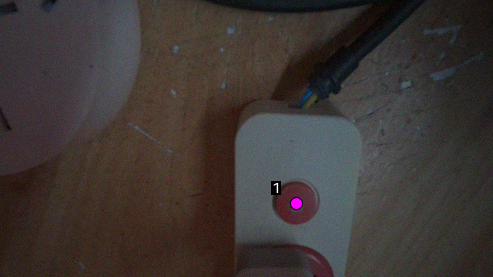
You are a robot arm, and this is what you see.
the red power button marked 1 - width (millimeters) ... 15
